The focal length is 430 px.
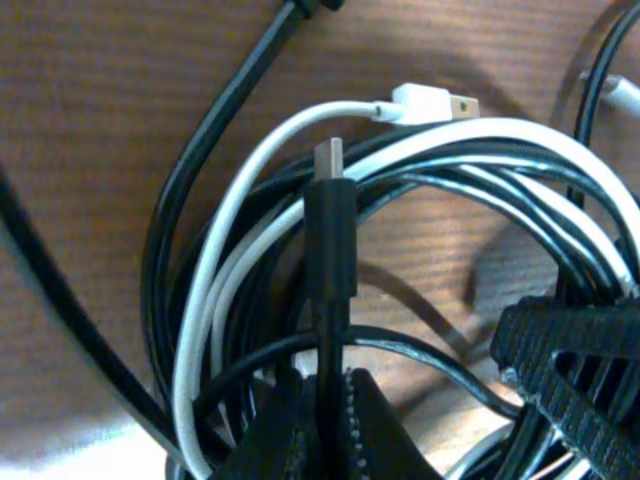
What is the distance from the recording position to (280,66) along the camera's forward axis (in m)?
0.096

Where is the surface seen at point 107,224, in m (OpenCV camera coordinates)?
(-0.043, -0.003, 0.088)

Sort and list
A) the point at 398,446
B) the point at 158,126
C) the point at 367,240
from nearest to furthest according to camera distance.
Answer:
the point at 398,446 → the point at 158,126 → the point at 367,240

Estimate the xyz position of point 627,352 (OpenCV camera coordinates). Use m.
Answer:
(0.060, 0.022, 0.083)

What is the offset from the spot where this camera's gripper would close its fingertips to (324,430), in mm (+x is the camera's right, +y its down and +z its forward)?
(0, 2, -14)

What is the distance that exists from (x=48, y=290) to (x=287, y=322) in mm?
50

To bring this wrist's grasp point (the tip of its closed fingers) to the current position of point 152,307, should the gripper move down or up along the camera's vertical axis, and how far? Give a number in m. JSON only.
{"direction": "up", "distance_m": 0.020}

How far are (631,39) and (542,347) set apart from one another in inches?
4.15

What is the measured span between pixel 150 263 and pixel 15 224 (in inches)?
0.99

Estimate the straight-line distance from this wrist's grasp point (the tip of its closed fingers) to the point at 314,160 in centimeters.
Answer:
5.2

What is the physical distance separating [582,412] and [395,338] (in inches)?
1.69

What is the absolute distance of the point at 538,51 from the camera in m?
0.121

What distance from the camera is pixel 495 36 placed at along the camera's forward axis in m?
0.115

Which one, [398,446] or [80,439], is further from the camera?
[80,439]

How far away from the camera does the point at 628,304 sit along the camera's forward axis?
0.092m

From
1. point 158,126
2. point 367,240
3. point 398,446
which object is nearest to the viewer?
point 398,446

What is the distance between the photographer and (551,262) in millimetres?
136

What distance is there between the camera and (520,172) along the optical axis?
100 mm

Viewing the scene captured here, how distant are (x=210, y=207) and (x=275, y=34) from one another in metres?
0.039

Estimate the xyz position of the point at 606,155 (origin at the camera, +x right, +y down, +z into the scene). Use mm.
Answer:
(93, -27, 138)

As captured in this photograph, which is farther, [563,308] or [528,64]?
[528,64]

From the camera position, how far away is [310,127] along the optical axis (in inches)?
3.94

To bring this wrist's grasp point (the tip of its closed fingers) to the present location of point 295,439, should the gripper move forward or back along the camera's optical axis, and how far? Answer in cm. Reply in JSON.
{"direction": "back", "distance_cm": 2.8}

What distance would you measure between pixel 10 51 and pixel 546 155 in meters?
0.109

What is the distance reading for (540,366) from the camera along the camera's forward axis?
0.100m

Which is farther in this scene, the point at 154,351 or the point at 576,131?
the point at 576,131

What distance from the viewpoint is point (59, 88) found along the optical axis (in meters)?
0.081
